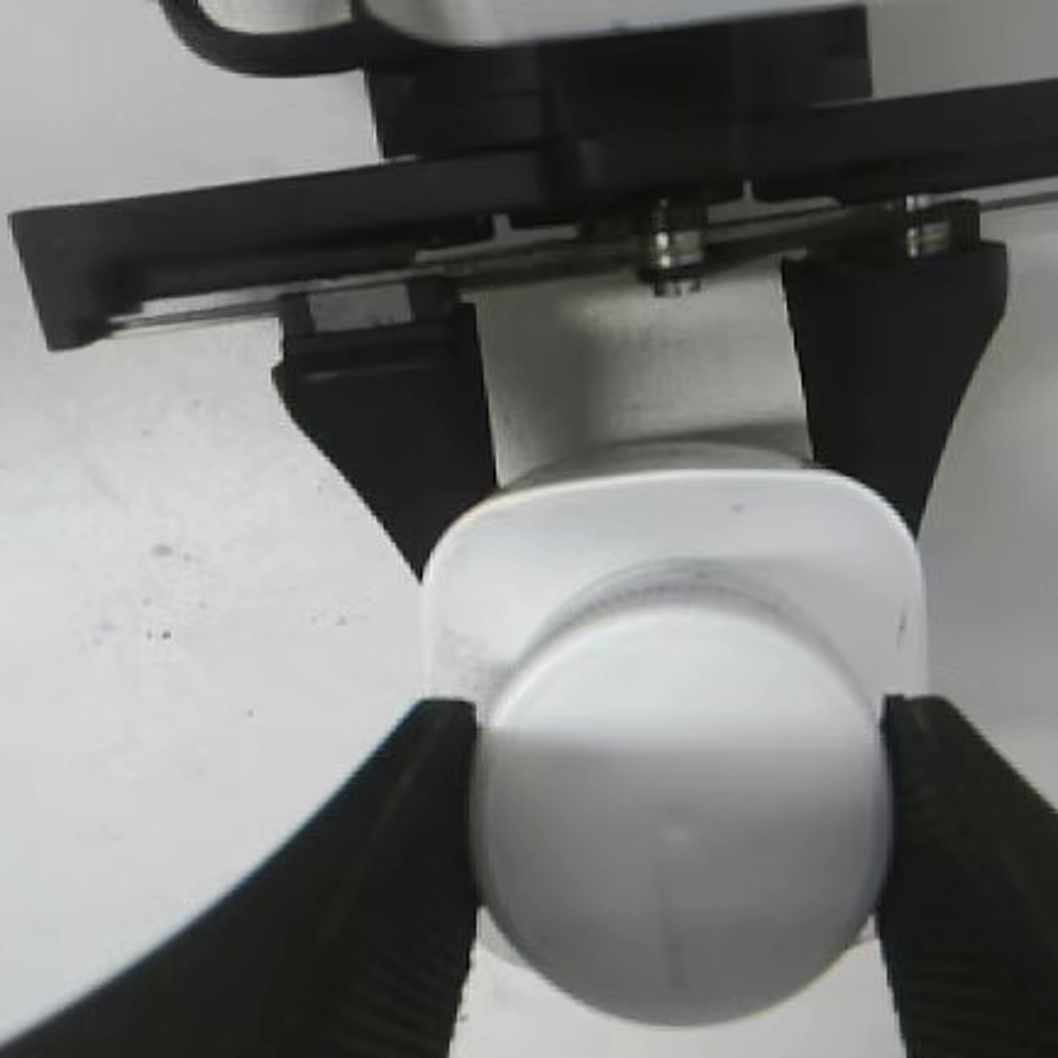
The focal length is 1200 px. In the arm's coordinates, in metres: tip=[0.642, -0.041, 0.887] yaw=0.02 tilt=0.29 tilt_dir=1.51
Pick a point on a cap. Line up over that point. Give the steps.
Cap: at (678, 841)
Where the gripper would land: (682, 792)
Gap right in the picture ≈ -0.002 m
Gap up in the picture ≈ 0.005 m, ignoring height (the point only appears below the landing spot because of the viewpoint)
Picture right, in the arm's axes = (cos(yaw), sin(yaw)) = (cos(0.02), sin(0.02)) = (1.000, 0.020)
Picture up, in the arm's axes = (-sin(yaw), cos(yaw)) = (-0.020, 1.000)
Move = gap right · picture right + gap up · picture up = -0.002 · (1.000, 0.020) + 0.005 · (-0.020, 1.000) = (-0.002, 0.005) m
Target = tip + move = (0.642, -0.041) + (-0.002, 0.005) = (0.640, -0.036) m
Distance to move = √((-0.002)² + 0.005²) = 0.005 m
Lined up before the move (within 0.02 m)? 0.005 < 0.02, so yes
